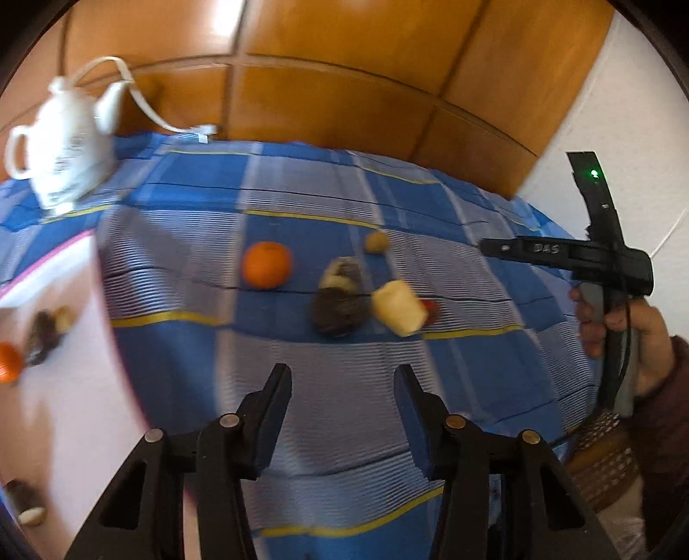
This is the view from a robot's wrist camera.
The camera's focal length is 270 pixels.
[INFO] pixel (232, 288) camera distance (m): 0.218
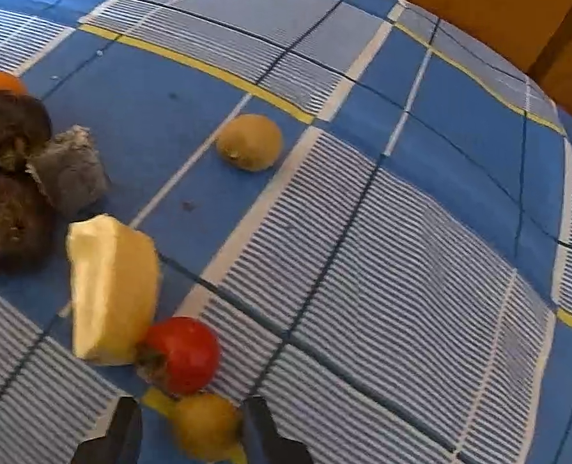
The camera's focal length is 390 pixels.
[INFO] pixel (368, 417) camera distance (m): 0.140
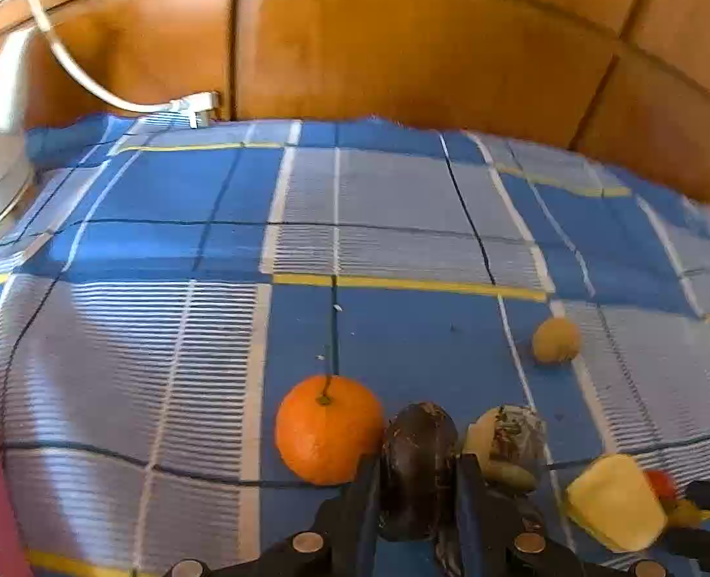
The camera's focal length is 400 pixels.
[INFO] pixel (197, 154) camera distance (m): 0.301
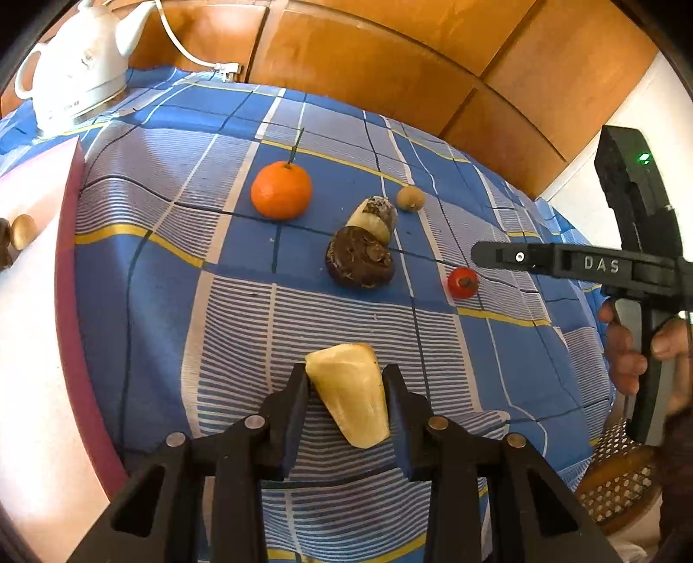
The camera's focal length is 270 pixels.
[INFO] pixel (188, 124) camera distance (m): 0.188
